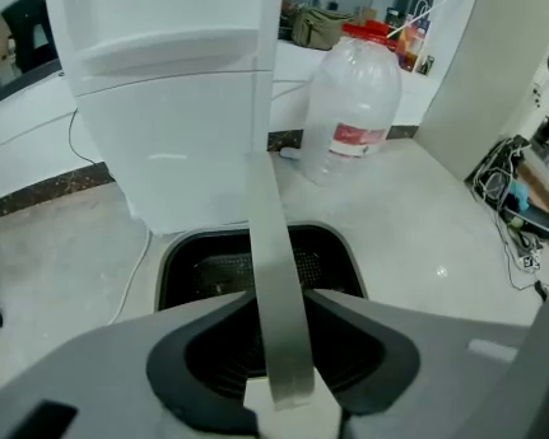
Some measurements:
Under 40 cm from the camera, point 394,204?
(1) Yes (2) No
2
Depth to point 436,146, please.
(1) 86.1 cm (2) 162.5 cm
1
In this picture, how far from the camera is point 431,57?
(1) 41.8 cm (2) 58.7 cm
2
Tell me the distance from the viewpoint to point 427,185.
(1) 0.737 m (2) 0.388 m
1
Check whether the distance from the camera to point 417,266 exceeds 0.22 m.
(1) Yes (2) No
1
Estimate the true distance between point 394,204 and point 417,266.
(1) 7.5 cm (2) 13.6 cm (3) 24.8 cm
3
